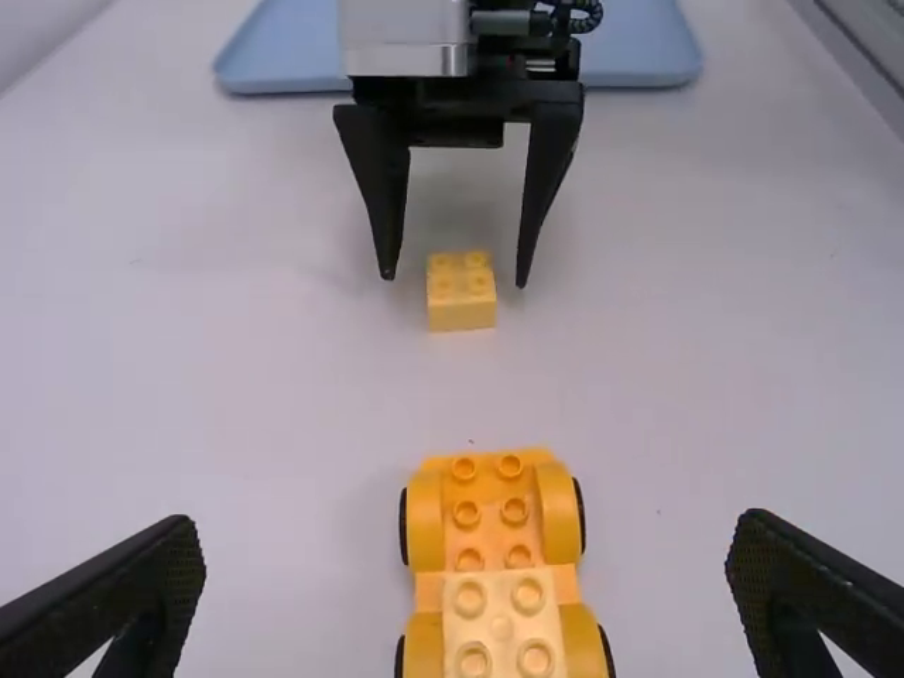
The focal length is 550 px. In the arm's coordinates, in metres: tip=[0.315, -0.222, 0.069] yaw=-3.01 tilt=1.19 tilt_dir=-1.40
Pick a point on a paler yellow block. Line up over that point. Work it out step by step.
Paler yellow block: pixel (502, 625)
Going straight down, the gripper lands at: (492, 644)
Gap right in the image ~ 0.003 m
Gap up in the image ~ 0.005 m
Image right, in the arm's axes = (cos(yaw), sin(yaw)) = (cos(-3.01), sin(-3.01)) = (-0.991, -0.131)
Image up, in the arm's axes = (-sin(yaw), cos(yaw)) = (0.131, -0.991)
Move = gap right * image right + gap up * image up = 0.003 * (-0.991, -0.131) + 0.005 * (0.131, -0.991) = (-0.002, -0.005) m
Target = tip + move = (0.315, -0.222) + (-0.002, -0.005) = (0.313, -0.227) m
Distance to move = sqrt((-0.002)**2 + (-0.005)**2) = 0.005 m
Lined up before moving (within 0.02 m)? 0.005 < 0.02, so yes
